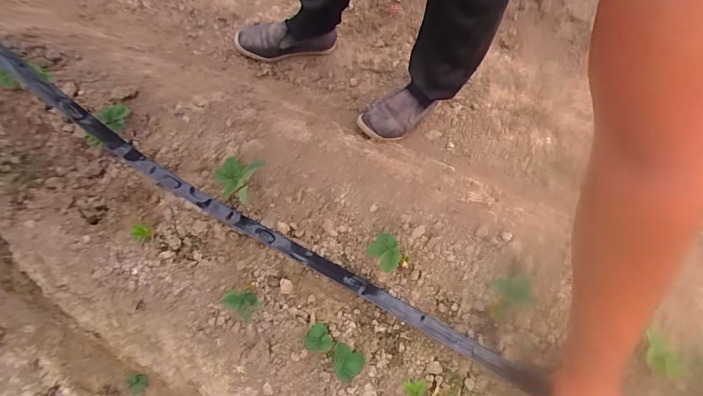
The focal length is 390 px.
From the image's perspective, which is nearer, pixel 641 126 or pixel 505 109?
pixel 641 126

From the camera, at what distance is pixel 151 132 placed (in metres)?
0.675

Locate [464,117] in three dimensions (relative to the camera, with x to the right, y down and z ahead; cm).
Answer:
(31.9, -22.5, 108.4)

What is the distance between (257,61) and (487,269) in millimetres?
835

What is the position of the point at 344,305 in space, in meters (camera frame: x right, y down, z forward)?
(-0.010, 0.160, 0.579)

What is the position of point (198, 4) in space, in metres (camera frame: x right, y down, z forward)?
(-0.454, -0.573, 1.151)

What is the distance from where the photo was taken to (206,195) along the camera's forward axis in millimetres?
608

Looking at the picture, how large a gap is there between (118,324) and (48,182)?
0.871ft

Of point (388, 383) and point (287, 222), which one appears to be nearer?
point (388, 383)

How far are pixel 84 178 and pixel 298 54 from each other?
66.5cm

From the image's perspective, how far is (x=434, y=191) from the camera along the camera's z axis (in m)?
0.693

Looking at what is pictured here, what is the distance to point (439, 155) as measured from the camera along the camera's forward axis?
3.263 ft

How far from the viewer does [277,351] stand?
1.855 ft

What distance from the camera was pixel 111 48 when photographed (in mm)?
806

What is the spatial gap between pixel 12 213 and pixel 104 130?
267 millimetres

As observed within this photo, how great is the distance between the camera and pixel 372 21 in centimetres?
117.5

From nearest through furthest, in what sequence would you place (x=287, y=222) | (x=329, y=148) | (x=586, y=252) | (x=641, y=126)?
1. (x=641, y=126)
2. (x=586, y=252)
3. (x=287, y=222)
4. (x=329, y=148)

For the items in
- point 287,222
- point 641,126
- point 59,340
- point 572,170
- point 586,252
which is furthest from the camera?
point 572,170

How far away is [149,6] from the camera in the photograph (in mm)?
1126

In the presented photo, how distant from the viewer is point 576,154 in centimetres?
105.1

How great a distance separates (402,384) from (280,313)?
205 millimetres

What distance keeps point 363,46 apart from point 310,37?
19.0cm

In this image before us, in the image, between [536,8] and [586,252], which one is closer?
[586,252]
